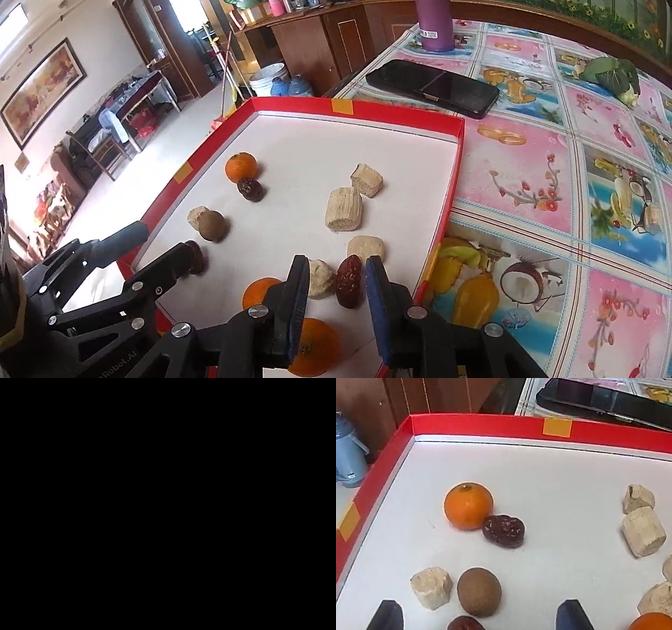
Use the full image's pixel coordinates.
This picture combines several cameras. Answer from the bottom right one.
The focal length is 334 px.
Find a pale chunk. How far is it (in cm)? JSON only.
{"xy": [431, 588], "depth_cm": 17.1}
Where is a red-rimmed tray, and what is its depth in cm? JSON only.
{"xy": [397, 443], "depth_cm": 26.8}
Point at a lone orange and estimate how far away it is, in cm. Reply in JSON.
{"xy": [468, 506], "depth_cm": 20.3}
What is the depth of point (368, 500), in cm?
22.5
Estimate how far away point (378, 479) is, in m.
0.238
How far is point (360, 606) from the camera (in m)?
0.182
